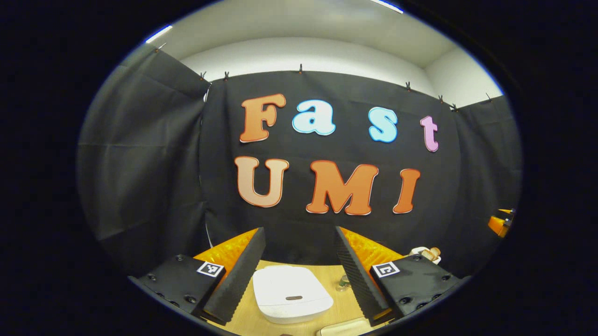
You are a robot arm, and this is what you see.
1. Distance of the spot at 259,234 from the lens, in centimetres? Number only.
13.7
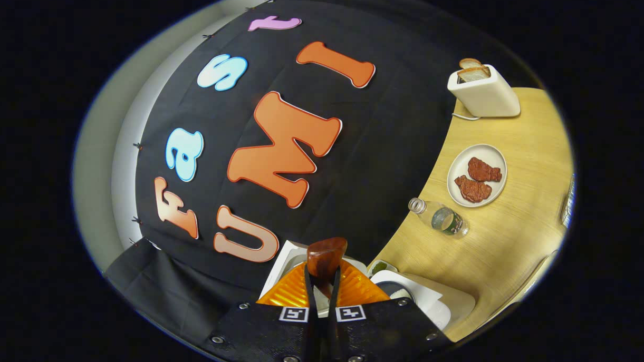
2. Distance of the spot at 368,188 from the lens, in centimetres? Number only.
61.3
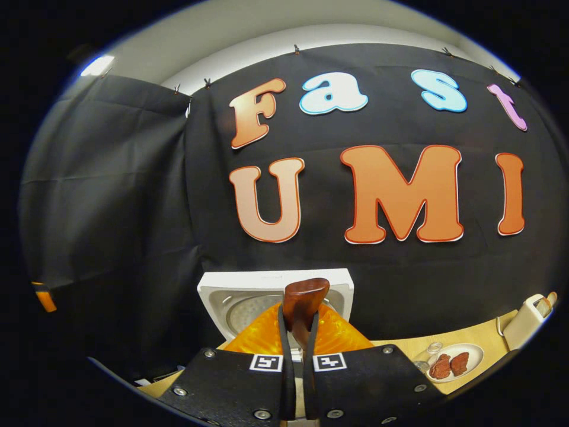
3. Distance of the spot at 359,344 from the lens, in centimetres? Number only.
7.1
